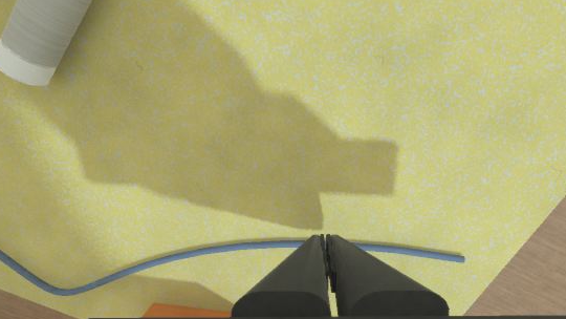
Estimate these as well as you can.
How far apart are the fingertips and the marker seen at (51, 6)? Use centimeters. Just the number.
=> 13.3
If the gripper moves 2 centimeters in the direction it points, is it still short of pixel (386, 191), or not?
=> Nope.
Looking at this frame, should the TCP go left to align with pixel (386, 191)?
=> Nope.
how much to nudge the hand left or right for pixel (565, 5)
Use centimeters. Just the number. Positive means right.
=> +8.6
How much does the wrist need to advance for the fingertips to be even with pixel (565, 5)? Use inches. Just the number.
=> 0.3
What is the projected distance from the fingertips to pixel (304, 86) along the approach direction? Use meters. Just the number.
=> 0.013
